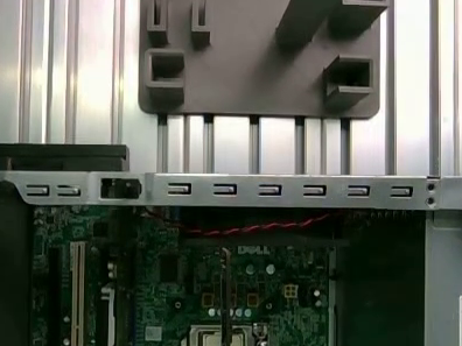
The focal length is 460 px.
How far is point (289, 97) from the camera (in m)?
0.395
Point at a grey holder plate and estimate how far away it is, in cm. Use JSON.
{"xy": [259, 18], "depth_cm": 39.5}
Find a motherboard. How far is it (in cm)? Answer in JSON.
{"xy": [126, 320], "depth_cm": 33.6}
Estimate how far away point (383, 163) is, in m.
0.399
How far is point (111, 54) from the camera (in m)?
0.396
